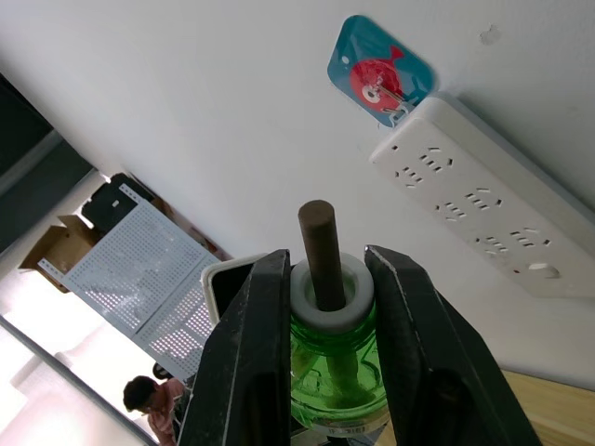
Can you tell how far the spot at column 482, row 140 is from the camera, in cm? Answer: 19.3 centimetres
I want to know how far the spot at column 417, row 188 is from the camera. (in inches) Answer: 9.5 inches
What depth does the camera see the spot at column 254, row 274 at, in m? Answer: 0.082 metres
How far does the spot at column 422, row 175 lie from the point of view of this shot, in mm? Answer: 230 millimetres
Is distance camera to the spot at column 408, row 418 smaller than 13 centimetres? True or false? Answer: true
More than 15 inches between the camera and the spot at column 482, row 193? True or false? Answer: false
